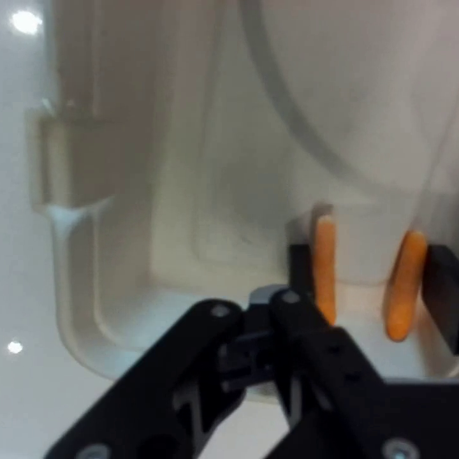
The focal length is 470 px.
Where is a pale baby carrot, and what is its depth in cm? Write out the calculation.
Pixel: (407, 276)
Opposite edges: (393, 339), (415, 231)
Span in the image = sqrt((415 - 393)**2 + (339 - 231)**2) = 110 px
Physical span ~ 4.1 cm
Distance from the camera = focal length * physical span / span in the image = 470 * 4.1 / 110 = 17.5 cm
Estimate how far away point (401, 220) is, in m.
0.16
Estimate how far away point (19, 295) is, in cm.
17.7
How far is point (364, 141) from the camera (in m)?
0.14
